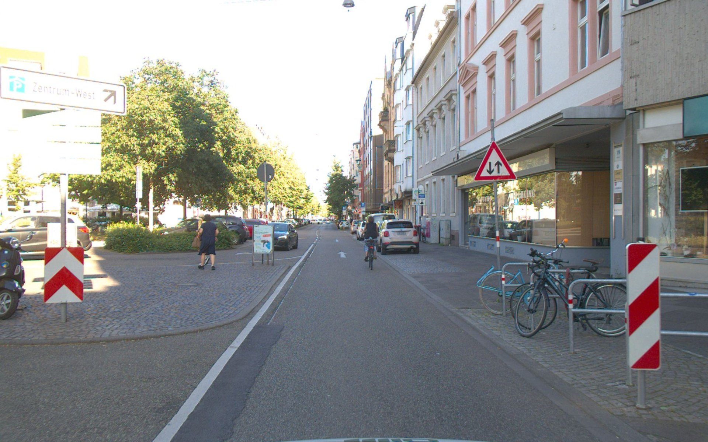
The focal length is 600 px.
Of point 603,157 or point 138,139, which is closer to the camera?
point 603,157

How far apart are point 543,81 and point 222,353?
50.4 feet

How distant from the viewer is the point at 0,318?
28.1ft

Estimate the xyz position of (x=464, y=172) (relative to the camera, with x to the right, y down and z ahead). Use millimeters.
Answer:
(5093, -2099, 28937)

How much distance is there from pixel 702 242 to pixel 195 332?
420 inches

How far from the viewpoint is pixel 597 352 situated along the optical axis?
7.14 metres

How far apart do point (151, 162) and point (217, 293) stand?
22.3m

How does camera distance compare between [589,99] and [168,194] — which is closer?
[589,99]

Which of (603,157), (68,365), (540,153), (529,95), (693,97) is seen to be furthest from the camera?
(529,95)

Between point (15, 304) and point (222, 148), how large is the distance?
3086 cm

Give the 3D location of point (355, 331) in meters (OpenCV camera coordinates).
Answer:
(-0.06, 1.56, 8.51)

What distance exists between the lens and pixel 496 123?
24489 mm

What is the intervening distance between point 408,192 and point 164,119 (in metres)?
21.6

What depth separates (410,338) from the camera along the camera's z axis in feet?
26.4

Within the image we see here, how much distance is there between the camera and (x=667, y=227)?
13.0m

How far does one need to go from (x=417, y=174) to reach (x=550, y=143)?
28372 mm

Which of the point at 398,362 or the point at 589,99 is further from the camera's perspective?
the point at 589,99

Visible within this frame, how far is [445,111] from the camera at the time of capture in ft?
115

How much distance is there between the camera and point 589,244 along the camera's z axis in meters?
17.7

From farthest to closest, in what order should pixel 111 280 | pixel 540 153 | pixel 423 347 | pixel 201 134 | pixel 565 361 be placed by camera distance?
pixel 201 134 > pixel 540 153 > pixel 111 280 > pixel 423 347 > pixel 565 361

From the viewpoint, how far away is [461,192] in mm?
31088

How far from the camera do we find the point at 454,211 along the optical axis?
33.5 m

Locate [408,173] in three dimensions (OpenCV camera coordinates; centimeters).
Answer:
(407, -354, 5019)
